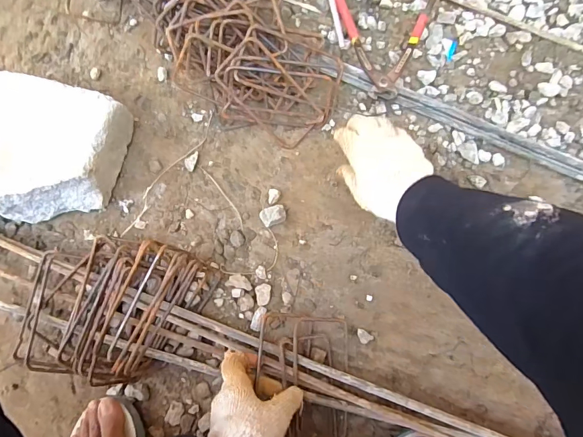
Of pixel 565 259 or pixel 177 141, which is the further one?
pixel 177 141

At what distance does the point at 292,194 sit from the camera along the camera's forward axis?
1.812 feet

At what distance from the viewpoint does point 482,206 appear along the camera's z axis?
1.085ft

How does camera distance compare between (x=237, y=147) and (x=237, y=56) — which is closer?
(x=237, y=56)

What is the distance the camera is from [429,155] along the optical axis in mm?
554

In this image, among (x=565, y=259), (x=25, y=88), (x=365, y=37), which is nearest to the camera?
(x=565, y=259)

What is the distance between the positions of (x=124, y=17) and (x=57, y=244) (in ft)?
1.178

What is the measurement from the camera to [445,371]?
51.4cm

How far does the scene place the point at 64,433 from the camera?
20.09 inches

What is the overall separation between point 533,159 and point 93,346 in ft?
2.019

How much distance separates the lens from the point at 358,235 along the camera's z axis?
538 mm

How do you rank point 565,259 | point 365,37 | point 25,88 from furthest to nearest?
point 365,37
point 25,88
point 565,259

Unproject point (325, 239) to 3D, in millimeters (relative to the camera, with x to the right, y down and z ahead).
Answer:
(44, 28, 539)

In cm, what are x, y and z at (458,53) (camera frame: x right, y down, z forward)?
(23.6, -23.5, 57.6)

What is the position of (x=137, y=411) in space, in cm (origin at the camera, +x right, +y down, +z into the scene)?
(-19.5, 24.4, 49.9)

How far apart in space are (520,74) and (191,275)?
1.729 ft

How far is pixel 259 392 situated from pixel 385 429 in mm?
163

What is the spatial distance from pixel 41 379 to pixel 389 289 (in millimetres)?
478

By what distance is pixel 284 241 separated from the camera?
54.1 centimetres

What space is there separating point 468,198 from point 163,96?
441 mm

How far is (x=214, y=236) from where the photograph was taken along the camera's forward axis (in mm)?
535

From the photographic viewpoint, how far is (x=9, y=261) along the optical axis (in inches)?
21.36

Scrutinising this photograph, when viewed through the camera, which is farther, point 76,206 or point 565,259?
point 76,206
